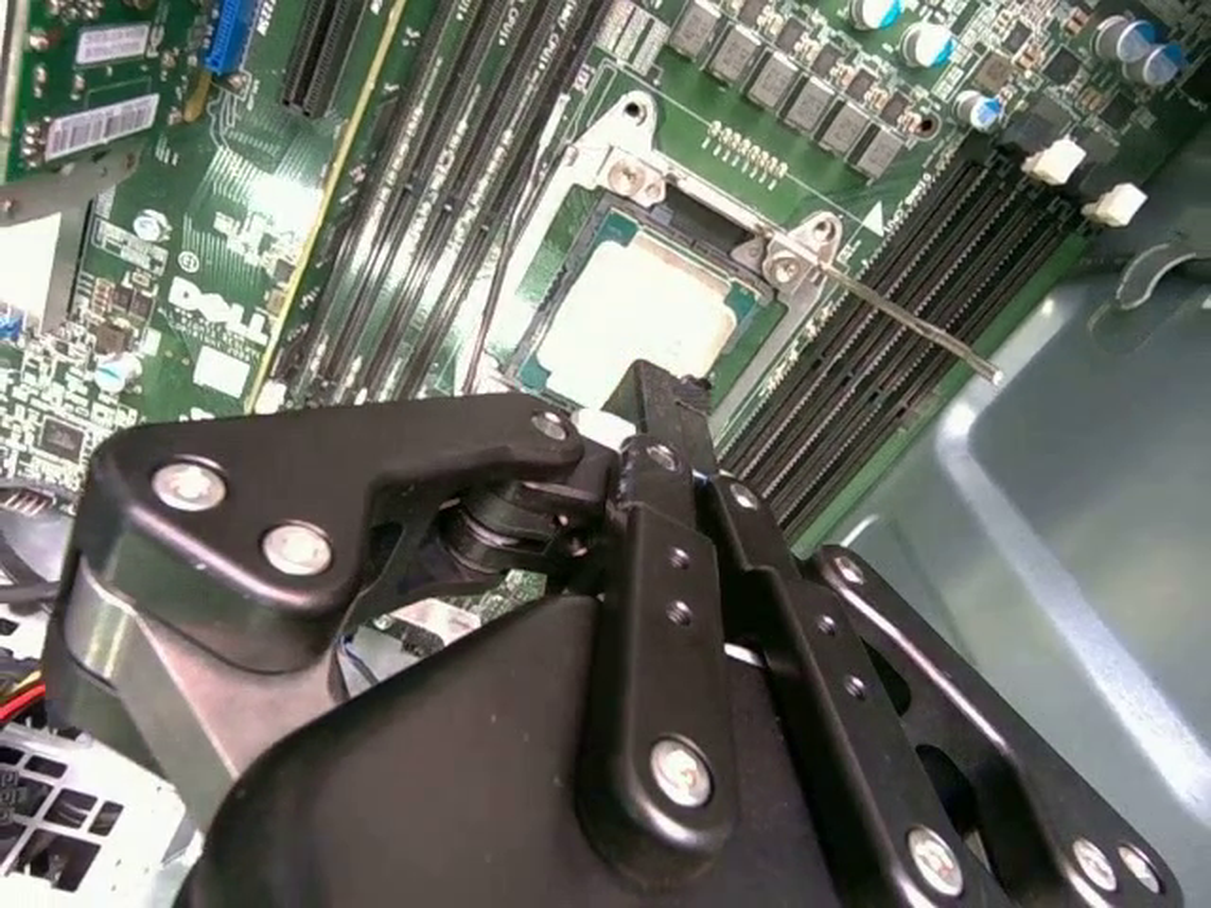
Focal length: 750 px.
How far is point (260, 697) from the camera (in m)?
0.066
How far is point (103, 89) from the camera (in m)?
0.128
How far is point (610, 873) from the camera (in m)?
0.060
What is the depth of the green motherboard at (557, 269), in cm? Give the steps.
Actual size ≈ 25.9 cm
Edges: (76, 269), (1066, 269)
Apparent size = 1066 − 76 = 990 px
Depth = focal length × actual size / apparent size = 750 × 25.9 / 990 = 19.6 cm
